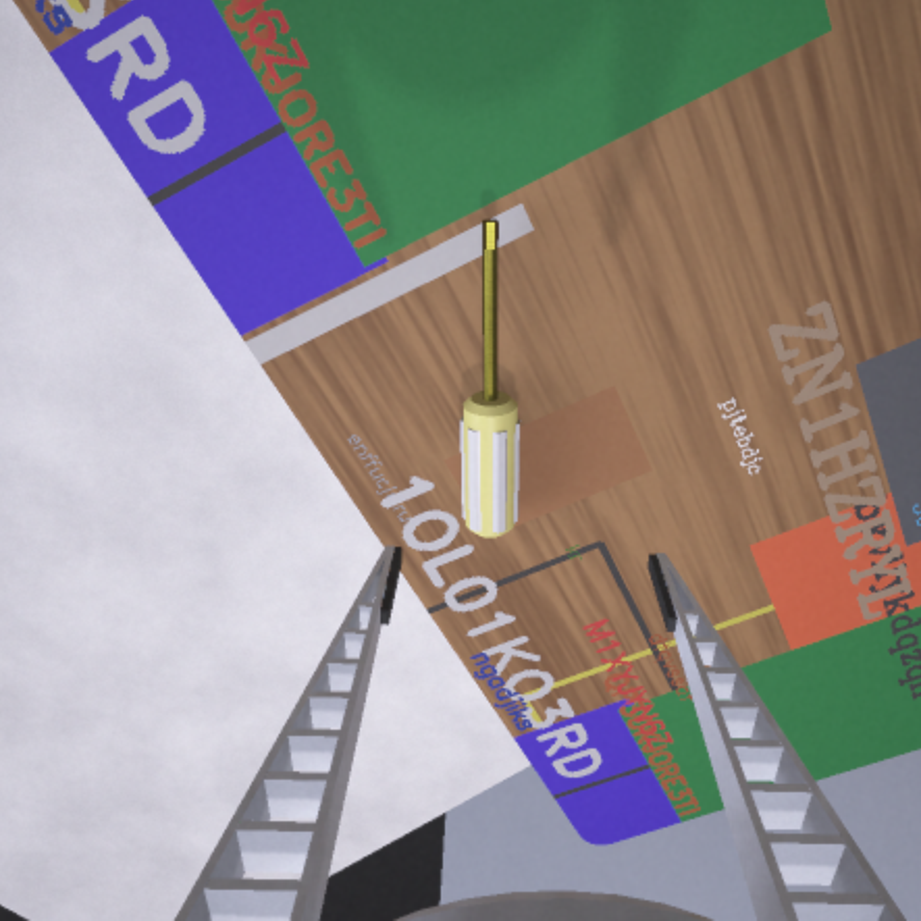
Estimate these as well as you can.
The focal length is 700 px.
How much space is there between your fingertips and the screwdriver at x=489, y=420? In centimetres, please. A rough figure will do.
Answer:
9 cm.
Work out how far left or right the surface at x=764, y=271 is from the claw. In centimetres, please. A rough figure will do.
Answer:
10 cm right.
How far forward of the tool tip is the surface at x=764, y=271, along the tool axis? In centimetres, please. A rough figure will do.
Answer:
11 cm.
How far is the surface at x=689, y=206 from my fingertips? In centimetres, please. A rough figure will do.
Answer:
15 cm.
I'm trying to aim at the surface at x=543, y=603 — tell me the sideways and up/down shift. In centimetres, please. A rough figure will do.
Answer:
1 cm right and 11 cm down.
how far forward along the tool axis is the surface at x=543, y=603 relative to the finger tips
In centimetres, please. A rough figure will do.
Answer:
11 cm.
